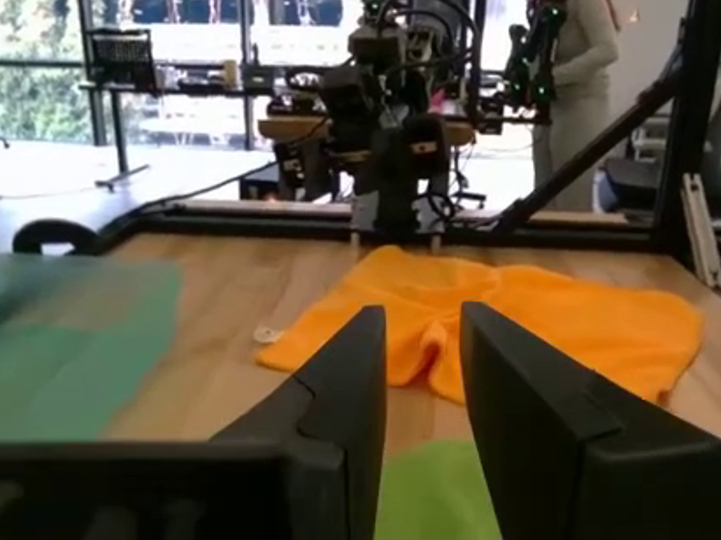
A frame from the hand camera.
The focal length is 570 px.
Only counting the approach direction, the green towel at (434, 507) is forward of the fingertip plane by 14.7 centimetres.
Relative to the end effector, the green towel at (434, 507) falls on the right.
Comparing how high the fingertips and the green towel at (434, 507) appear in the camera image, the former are higher.
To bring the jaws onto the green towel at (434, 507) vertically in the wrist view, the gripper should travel 19.7 centimetres down.
